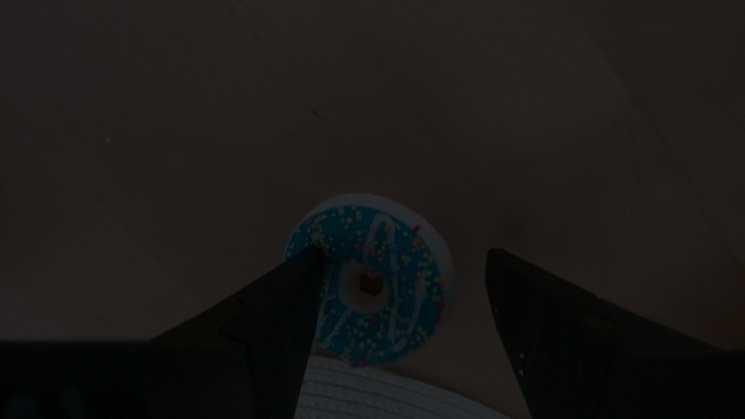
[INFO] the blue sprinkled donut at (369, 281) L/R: left
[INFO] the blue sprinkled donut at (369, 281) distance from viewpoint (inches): 4.2
